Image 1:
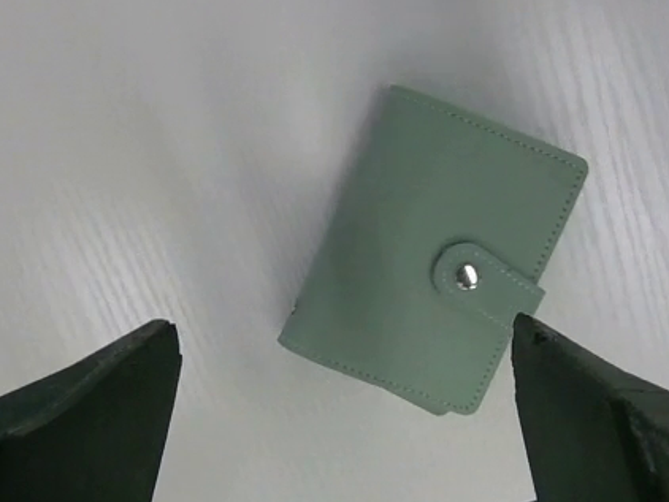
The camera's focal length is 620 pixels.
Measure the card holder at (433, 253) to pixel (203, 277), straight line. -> 90 mm.
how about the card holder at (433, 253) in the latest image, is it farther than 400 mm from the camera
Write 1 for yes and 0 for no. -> 0
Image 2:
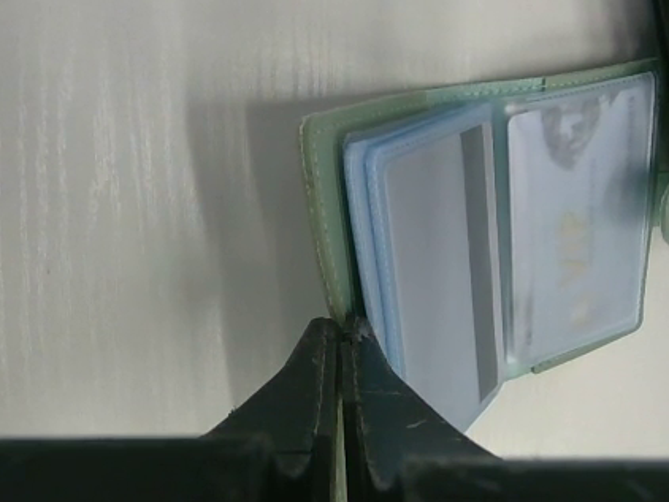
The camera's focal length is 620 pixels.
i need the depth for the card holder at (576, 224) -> 203 mm.
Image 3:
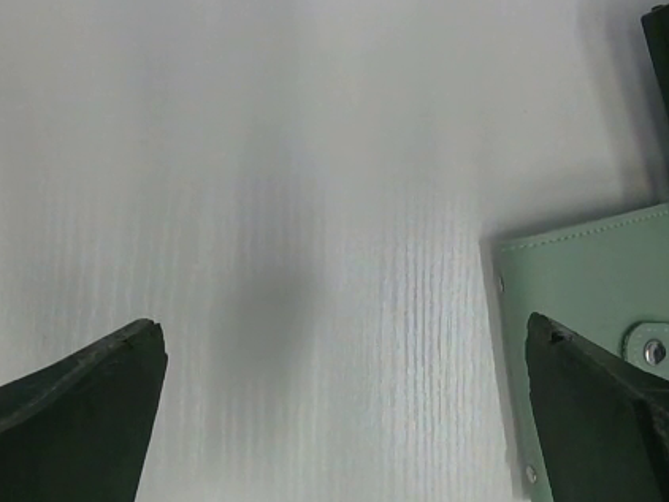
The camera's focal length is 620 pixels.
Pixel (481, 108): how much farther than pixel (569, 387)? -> 115 mm.
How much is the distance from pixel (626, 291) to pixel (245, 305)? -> 141 mm.
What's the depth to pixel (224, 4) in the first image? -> 224 mm.
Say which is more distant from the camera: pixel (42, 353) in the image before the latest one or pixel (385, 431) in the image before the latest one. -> Pixel (42, 353) in the image before the latest one.
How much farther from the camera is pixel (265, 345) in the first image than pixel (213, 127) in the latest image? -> 37 mm.
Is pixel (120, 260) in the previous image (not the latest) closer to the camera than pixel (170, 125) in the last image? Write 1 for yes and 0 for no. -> 1
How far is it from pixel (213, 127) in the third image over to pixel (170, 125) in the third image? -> 14 mm.
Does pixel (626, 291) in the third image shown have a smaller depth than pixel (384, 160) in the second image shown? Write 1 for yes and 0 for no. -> 0
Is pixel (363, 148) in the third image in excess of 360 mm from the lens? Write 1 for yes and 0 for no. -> 0
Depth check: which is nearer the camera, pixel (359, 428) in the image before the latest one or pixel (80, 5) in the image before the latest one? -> Pixel (359, 428) in the image before the latest one.
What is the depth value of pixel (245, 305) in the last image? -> 215 mm.
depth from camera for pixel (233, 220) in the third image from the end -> 239 mm.
